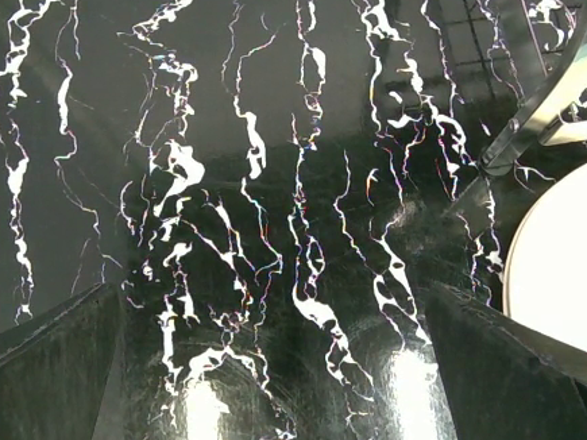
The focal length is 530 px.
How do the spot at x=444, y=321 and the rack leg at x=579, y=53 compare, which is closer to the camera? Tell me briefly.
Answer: Looks like the spot at x=444, y=321.
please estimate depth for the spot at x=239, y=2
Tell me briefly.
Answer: The camera is 42.1 cm from the spot at x=239, y=2.
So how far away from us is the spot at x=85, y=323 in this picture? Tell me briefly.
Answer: Close to 12.1 cm.
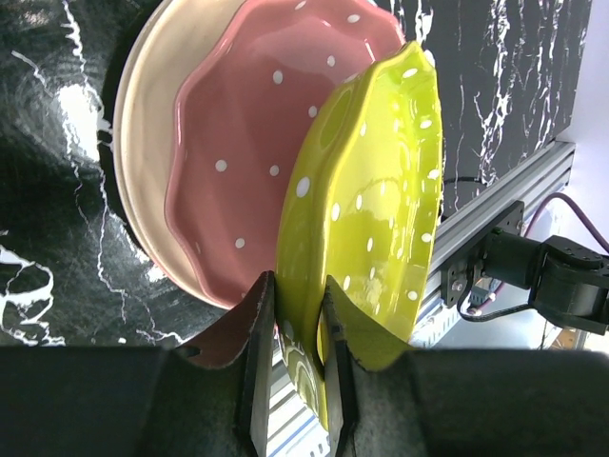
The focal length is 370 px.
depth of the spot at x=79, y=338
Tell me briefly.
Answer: Depth: 19.4 cm.
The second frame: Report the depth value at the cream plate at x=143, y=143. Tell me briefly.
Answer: About 16.6 cm.
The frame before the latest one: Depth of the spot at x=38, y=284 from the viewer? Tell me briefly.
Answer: That's 36.2 cm.
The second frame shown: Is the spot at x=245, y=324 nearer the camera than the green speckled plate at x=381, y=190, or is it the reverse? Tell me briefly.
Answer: The nearer one is the spot at x=245, y=324.
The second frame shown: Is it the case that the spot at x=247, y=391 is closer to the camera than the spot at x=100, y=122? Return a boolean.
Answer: true
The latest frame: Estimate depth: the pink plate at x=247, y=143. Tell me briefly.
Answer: It's about 19.5 cm away.
